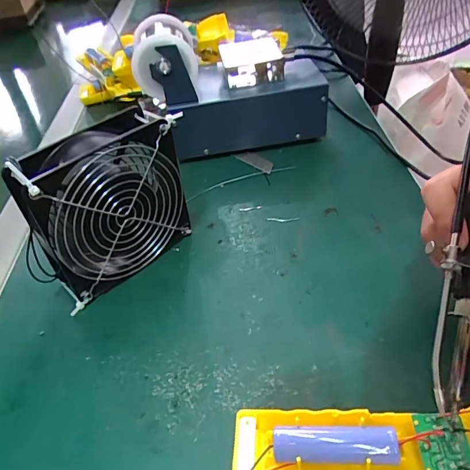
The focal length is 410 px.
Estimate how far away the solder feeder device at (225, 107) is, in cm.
49.7
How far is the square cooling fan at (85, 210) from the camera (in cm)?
34.2
